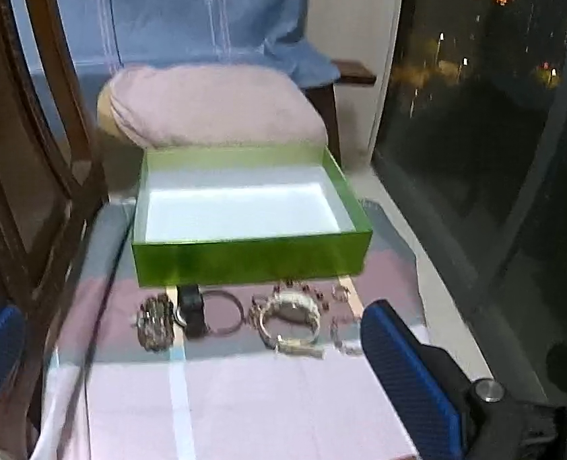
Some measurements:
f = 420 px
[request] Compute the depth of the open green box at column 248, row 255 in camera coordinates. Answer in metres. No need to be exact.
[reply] 0.46
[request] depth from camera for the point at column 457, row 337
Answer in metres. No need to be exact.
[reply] 1.02
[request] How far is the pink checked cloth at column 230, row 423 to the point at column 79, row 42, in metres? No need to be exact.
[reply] 1.04
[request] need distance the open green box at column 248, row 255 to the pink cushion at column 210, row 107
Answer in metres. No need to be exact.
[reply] 0.34
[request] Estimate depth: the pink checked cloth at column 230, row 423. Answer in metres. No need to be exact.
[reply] 0.35
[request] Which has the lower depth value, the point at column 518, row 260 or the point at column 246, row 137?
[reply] point at column 246, row 137
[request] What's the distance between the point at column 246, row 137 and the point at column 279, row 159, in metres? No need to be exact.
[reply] 0.06
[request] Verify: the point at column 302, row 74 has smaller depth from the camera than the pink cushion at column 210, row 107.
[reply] no
